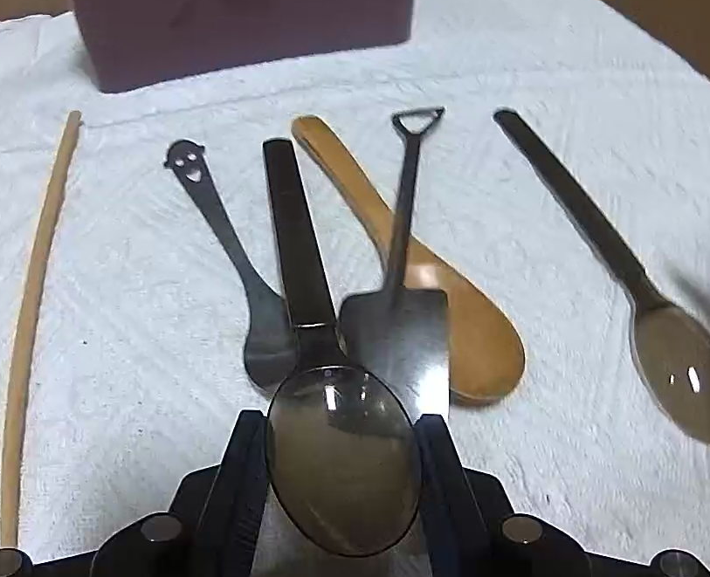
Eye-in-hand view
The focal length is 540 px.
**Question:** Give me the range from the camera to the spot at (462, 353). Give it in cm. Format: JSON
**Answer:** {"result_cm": 14.1}

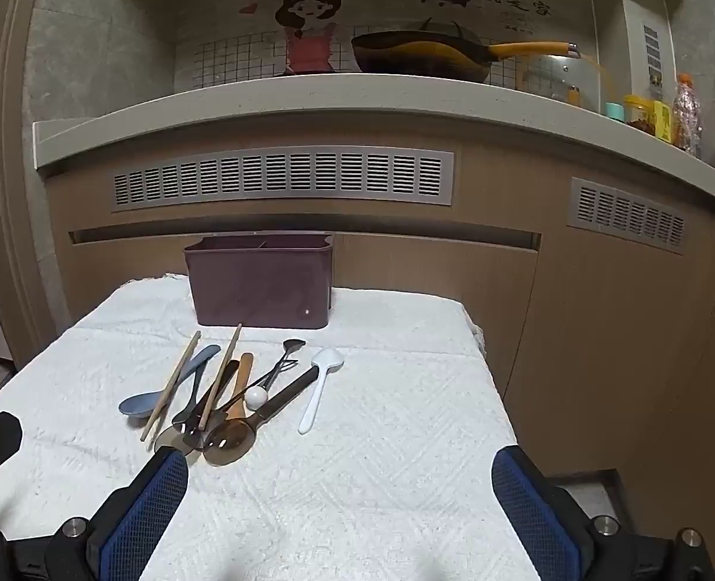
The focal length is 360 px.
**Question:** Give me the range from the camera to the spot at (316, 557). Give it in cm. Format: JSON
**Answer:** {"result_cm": 17.5}

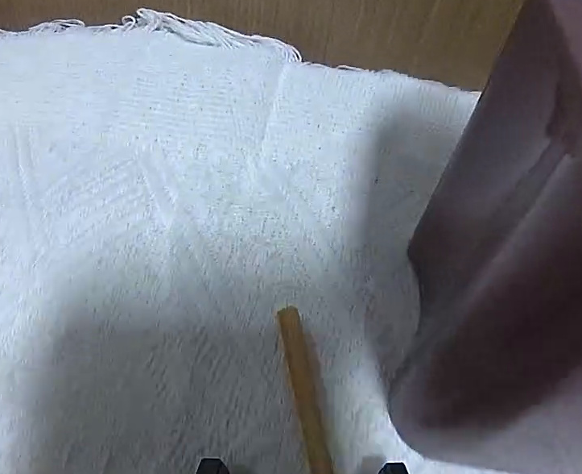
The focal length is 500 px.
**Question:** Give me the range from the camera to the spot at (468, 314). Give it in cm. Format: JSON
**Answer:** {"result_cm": 8.8}

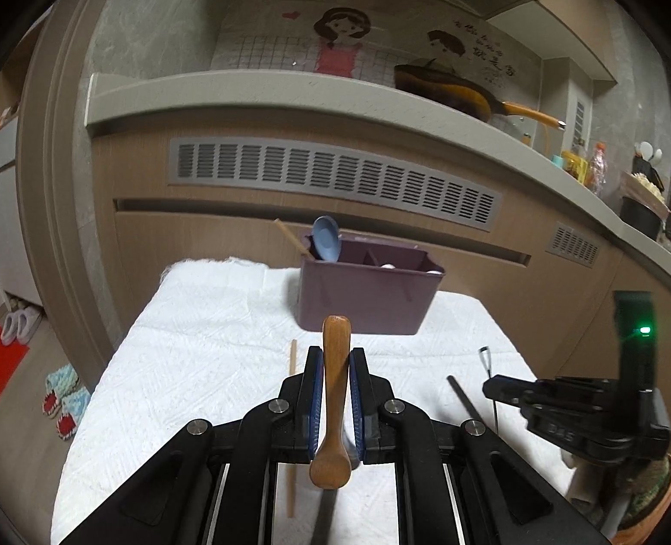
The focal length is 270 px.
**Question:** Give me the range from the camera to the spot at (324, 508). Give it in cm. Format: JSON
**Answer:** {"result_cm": 14.8}

